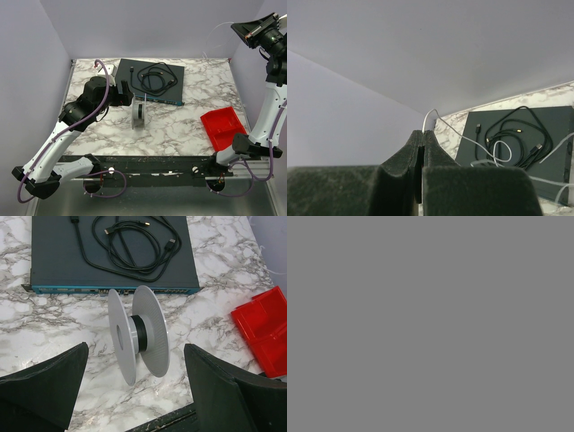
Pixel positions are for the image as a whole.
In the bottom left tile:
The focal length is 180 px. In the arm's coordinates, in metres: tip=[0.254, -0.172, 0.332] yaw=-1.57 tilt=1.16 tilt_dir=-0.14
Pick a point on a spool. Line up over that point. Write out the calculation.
Spool: at (154, 340)
Spot straight below the gripper: (104, 364)
Error right in the image ≈ 0.082 m
Error up in the image ≈ 0.041 m
Image right, in the arm's axes = (cos(yaw), sin(yaw)) = (cos(-1.57), sin(-1.57)) = (0.001, -1.000)
Image up, in the arm's axes = (-sin(yaw), cos(yaw)) = (1.000, 0.001)
Move = error right × image right + error up × image up = 0.082 × (0.001, -1.000) + 0.041 × (1.000, 0.001) = (0.041, -0.082) m
New position = tip + move = (0.254, -0.172) + (0.041, -0.082) = (0.295, -0.254) m
Length of the move = √(0.041² + (-0.082)²) = 0.092 m
Lined up before moving (within 0.02 m)? 0.092 ≥ 0.02, so no
